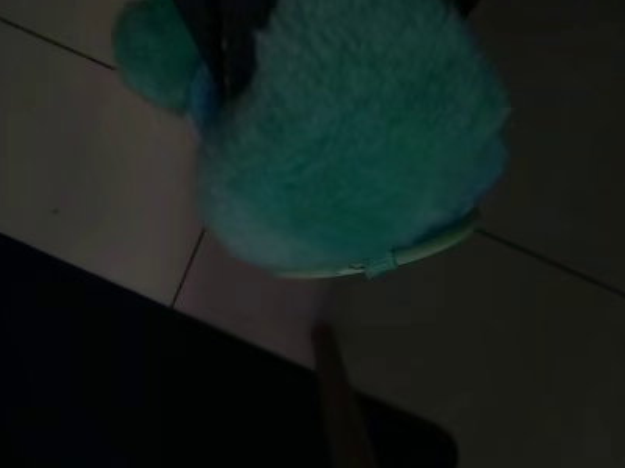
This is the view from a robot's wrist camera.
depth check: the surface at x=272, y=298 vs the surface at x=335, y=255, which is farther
That's the surface at x=272, y=298.
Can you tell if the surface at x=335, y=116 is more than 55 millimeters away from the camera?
yes
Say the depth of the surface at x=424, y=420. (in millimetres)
Approximately 777 millimeters.
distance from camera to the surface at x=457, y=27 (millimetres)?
Depth: 73 millimeters.
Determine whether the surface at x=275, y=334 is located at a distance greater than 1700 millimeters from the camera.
no
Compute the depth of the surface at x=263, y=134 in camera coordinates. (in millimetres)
Close to 75 millimeters.
